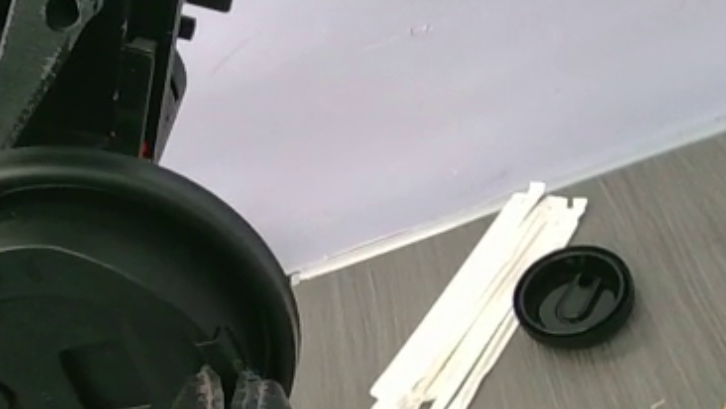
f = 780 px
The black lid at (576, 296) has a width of 87 mm.
